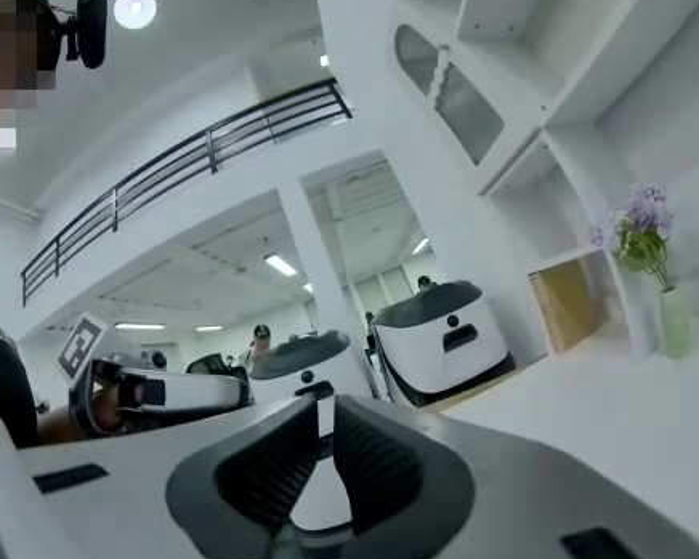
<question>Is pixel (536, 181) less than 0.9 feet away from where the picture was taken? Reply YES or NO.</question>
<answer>NO</answer>
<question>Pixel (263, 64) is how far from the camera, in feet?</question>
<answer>8.4 feet</answer>
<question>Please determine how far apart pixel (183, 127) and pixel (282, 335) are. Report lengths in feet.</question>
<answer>12.9 feet</answer>
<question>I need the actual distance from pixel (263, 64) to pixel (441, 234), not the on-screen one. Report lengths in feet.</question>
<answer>11.0 feet</answer>
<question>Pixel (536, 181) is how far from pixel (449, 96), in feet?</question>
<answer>1.2 feet</answer>
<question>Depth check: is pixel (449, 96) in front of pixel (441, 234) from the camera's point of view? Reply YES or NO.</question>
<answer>YES</answer>
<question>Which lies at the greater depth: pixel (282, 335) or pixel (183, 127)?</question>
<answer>Pixel (282, 335)</answer>
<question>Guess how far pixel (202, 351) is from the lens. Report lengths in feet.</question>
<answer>14.4 feet</answer>
